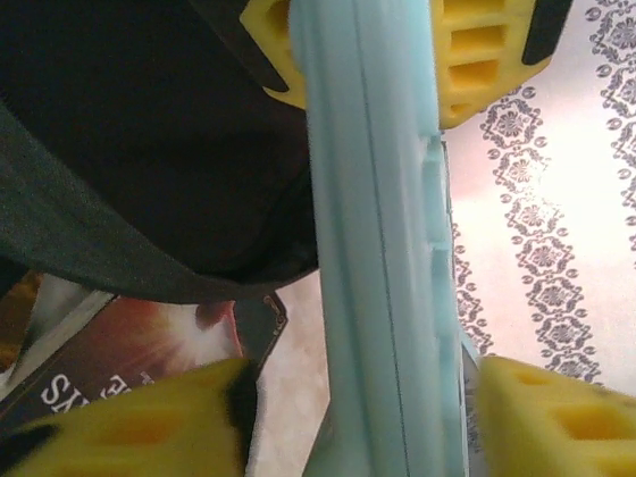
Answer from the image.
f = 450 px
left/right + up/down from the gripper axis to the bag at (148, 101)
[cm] The sideways and vertical offset from the gripper's axis to the bag at (148, 101) is 11.4 centimetres to the left and 2.2 centimetres up.
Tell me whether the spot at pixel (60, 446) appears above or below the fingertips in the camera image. The spot at pixel (60, 446) appears below the fingertips in the camera image.
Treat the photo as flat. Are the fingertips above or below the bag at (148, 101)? In the photo, the fingertips are below the bag at (148, 101).
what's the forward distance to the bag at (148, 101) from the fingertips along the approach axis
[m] 0.168 metres more.
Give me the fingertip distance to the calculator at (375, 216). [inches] I estimate 1.9 inches.
